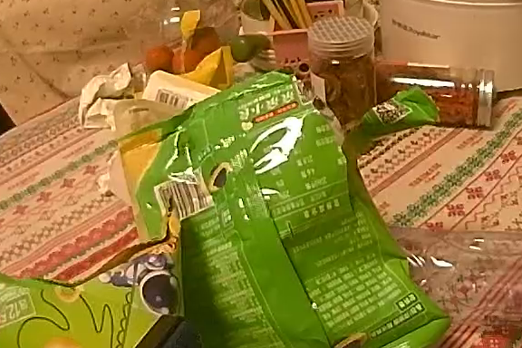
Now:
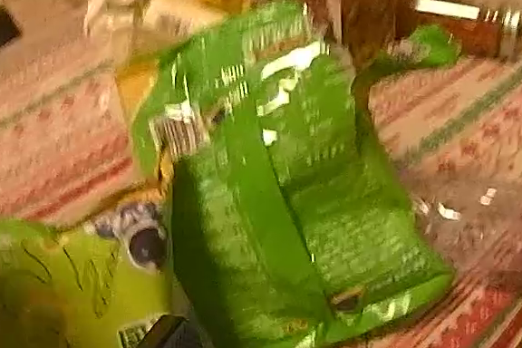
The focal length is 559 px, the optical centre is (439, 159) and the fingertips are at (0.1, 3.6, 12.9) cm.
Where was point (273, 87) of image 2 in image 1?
[269, 147]
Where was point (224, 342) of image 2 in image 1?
out of view
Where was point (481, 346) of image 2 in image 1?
out of view
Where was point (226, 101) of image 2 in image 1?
[226, 163]
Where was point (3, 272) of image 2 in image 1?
[19, 319]
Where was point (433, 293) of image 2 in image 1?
[432, 337]
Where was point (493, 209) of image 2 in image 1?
[483, 258]
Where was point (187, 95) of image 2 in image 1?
[189, 161]
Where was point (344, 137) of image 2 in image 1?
[338, 193]
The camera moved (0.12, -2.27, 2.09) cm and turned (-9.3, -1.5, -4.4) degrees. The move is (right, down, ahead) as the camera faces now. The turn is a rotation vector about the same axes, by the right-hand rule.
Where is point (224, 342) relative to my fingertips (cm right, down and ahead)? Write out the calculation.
Match in image 1: out of view, so can't triangulate
Depth ~ 27.3 cm
Right of the camera ~ -11.6 cm
Down from the camera ~ 9.8 cm
Offset = (right, down, depth) - fingertips = (-11.6, 9.8, 27.3) - (0.1, 3.6, 12.9) = (-11.7, 6.2, 14.4) cm
Is that point where the fingertips would close? no
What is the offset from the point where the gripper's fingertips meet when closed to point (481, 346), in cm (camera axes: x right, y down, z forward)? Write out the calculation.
Match in image 1: out of view, so can't triangulate
Depth ~ 32.4 cm
Right of the camera ~ 2.5 cm
Down from the camera ~ 11.3 cm
Offset = (right, down, depth) - fingertips = (2.5, 11.3, 32.4) - (0.1, 3.6, 12.9) = (2.4, 7.7, 19.5) cm
Is that point where the fingertips would close? no
